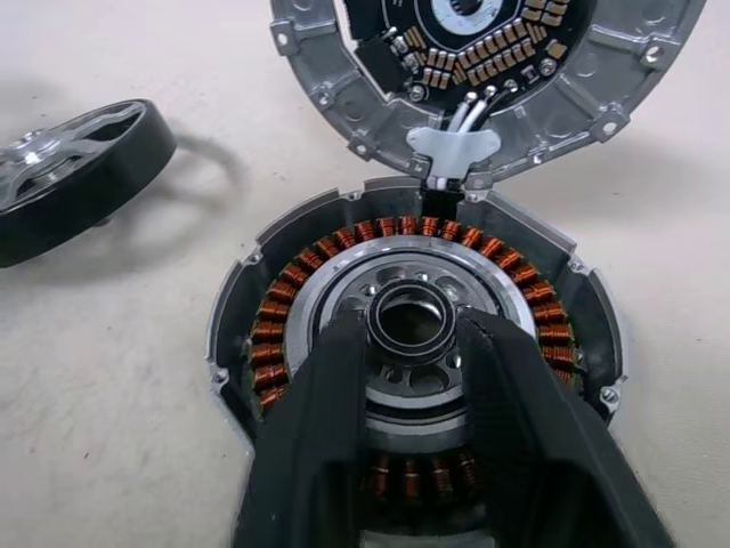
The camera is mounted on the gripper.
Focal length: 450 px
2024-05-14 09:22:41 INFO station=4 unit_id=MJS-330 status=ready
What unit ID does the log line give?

The unit ID in the log line is MJS-330.

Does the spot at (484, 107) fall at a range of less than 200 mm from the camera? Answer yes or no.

Yes

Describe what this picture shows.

A black two-fingered gripper reaches over an opened electric motor with a ring of copper coils, with its circuit-board cover lying open above it and a round black-rimmed part to the left on a pale surface.

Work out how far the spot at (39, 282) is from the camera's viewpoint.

Approximately 155 mm

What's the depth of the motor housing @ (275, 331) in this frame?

Approximately 112 mm

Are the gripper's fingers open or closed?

Open, with a gap between them

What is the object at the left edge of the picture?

It is a round part with a thick black rim and a silver metal face with cut-outs.

